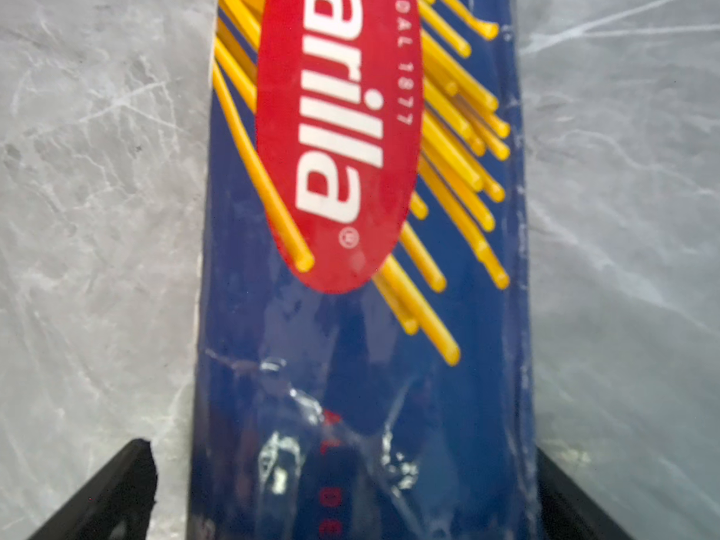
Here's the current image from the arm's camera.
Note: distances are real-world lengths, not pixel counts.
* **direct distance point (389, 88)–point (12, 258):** 5.2in.
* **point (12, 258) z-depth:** 4.8in.
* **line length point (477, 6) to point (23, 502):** 6.9in.
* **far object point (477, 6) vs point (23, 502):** Point (23, 502).
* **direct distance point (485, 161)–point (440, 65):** 0.9in.
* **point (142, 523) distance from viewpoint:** 3.3in.
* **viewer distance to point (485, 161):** 3.2in.
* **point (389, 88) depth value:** 3.3in.
